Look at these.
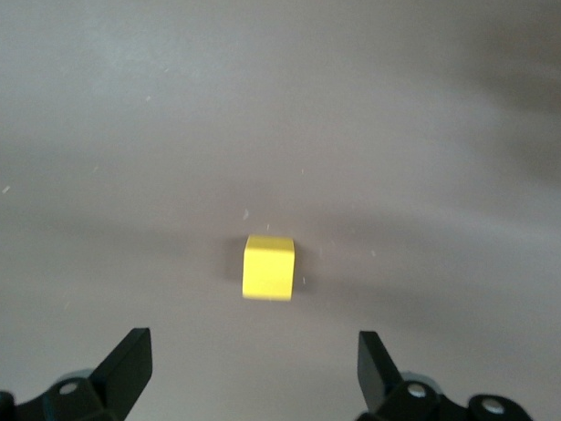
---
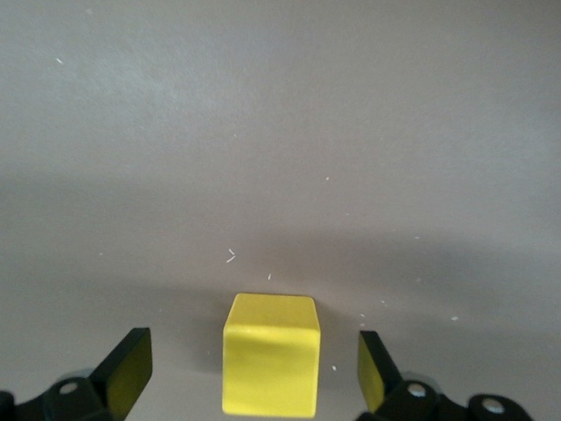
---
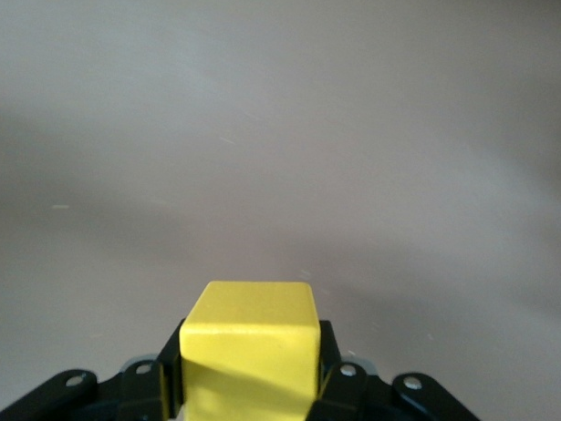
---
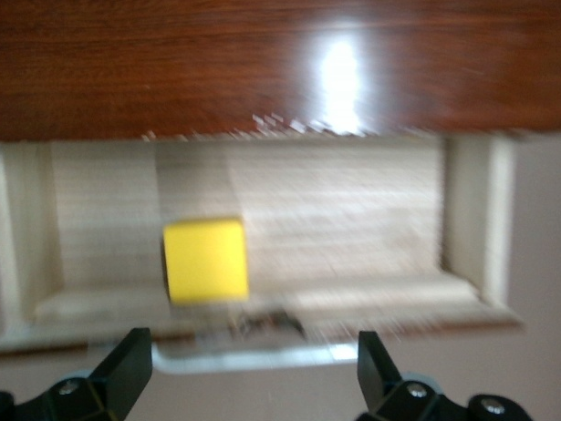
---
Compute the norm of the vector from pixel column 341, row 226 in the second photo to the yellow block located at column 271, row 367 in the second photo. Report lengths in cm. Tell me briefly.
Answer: Straight line: 9.1 cm.
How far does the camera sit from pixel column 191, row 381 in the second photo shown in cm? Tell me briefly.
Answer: It's about 23.6 cm away.
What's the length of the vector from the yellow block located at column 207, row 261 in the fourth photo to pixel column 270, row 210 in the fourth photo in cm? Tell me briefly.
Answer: About 6.2 cm, straight-line.
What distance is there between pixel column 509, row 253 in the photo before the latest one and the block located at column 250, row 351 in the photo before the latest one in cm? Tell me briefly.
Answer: 32.9 cm
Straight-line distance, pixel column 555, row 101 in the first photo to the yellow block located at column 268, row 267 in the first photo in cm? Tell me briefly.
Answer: roughly 33.5 cm
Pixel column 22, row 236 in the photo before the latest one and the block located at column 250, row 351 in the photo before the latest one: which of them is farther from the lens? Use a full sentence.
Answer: Pixel column 22, row 236 in the photo before the latest one is the more distant one.
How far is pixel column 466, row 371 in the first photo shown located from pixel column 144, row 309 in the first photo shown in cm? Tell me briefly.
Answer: approx 39.3 cm
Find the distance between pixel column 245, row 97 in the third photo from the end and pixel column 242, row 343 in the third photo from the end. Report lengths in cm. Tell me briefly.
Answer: Estimated: 14.0 cm.
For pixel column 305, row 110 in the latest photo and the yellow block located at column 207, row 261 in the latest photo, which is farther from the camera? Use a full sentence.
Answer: The yellow block located at column 207, row 261 in the latest photo, it's more distant.
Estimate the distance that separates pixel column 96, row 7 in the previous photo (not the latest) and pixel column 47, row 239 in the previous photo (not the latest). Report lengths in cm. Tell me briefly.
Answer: Roughly 24.1 cm.
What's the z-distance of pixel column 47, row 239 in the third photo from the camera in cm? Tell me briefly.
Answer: Around 37.7 cm.
